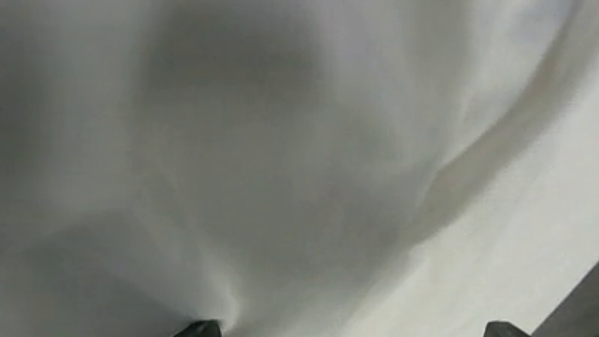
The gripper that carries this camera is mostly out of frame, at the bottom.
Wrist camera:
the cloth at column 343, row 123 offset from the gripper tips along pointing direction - 1.8 cm
